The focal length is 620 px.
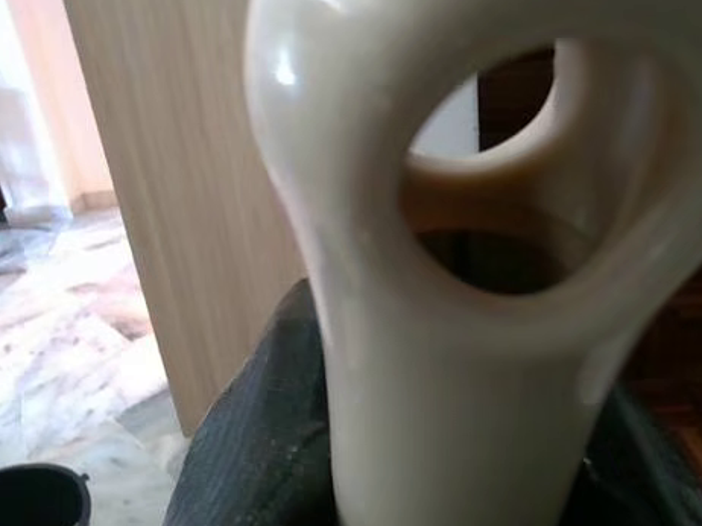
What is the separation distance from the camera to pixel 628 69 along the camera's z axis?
0.199ft

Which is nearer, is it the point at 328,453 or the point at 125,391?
the point at 328,453

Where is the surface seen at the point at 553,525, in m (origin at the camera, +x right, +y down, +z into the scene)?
(0.020, 0.026, 0.060)

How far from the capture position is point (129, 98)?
38.85 inches

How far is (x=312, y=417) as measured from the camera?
0.197ft

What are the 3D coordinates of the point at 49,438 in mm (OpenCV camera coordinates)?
(-630, 367, 1312)

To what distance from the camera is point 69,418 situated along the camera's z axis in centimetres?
137.1

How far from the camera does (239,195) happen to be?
1.042 meters

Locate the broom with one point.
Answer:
(486, 272)

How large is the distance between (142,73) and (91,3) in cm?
12.0

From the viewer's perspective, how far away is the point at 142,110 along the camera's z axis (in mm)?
994

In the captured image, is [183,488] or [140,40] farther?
[140,40]

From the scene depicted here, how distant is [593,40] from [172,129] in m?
1.016

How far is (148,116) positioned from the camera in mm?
997

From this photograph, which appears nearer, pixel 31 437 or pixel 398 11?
pixel 398 11

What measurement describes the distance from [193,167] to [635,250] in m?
1.017

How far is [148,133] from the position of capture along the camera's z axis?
1.007 m

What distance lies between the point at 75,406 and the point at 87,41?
2.732 ft
